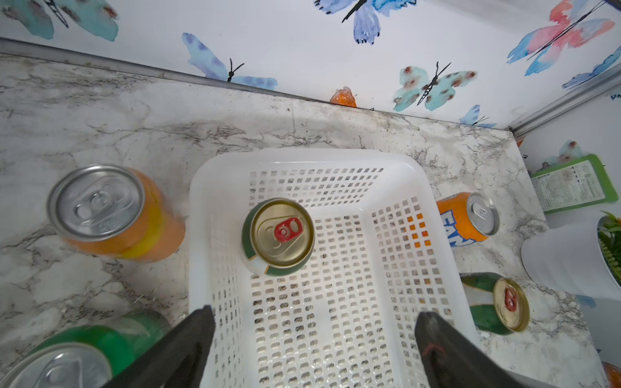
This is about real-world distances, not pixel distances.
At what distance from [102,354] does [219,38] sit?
0.333 meters

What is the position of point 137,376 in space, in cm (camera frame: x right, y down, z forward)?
(-5.0, 4.7, 6.1)

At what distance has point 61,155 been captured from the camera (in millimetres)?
248

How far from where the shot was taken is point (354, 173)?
0.261 metres

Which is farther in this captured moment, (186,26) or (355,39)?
(355,39)

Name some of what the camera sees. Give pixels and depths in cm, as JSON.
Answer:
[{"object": "orange can", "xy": [114, 215], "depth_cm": 15.3}]

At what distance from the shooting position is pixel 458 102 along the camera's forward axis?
0.446 m

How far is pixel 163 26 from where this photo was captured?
274mm

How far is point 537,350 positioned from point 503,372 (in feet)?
1.658

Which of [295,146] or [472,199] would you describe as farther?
[295,146]

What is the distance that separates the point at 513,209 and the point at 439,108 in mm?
260

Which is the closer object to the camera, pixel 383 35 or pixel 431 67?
pixel 383 35

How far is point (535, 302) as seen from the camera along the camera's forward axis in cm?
40.9

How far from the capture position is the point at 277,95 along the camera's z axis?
0.376 m

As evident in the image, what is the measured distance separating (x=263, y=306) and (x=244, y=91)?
0.981 ft

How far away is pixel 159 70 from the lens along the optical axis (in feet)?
1.035

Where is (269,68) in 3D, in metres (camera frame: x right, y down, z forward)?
(-0.068, -0.188, 0.337)

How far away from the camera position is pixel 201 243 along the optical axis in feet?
0.565
